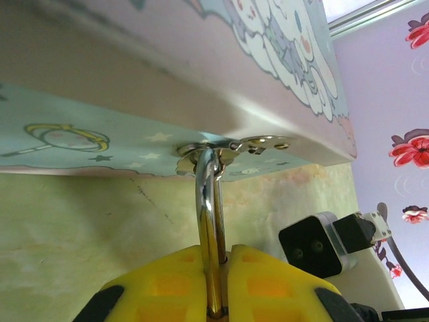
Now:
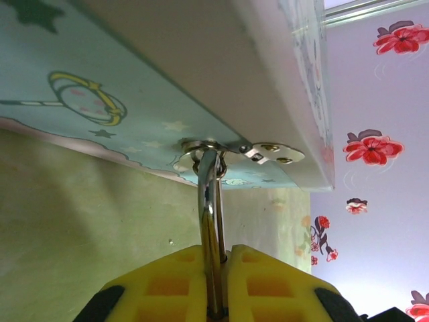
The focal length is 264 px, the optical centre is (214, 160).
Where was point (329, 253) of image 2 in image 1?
[391, 269]
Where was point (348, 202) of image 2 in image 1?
[404, 211]
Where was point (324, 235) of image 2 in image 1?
[382, 249]
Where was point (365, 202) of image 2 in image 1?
[425, 209]
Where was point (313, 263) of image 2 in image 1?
hidden
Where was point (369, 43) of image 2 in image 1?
[401, 39]
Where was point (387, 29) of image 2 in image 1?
[418, 21]
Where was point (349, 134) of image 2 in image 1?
[393, 137]
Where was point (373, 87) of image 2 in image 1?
[412, 84]
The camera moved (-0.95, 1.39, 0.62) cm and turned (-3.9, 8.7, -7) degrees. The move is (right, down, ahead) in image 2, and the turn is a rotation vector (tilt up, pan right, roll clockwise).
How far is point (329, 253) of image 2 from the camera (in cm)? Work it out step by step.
Same point in image 1: (391, 269)
Lens distortion: small
Without the rotation = (391, 269) rotated by (3.9, -8.7, 7) degrees = (323, 257)
Disparity in x = 323 - 329 = -6 px, too small to triangulate
Depth by eye ≈ 61.7 cm
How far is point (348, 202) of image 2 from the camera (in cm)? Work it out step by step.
Same point in image 1: (404, 211)
Lens distortion: small
Without the rotation = (404, 211) rotated by (3.9, -8.7, 7) degrees = (341, 207)
Disparity in x = 341 - 348 = -7 px, too small to triangulate
Depth by eye ≈ 61.8 cm
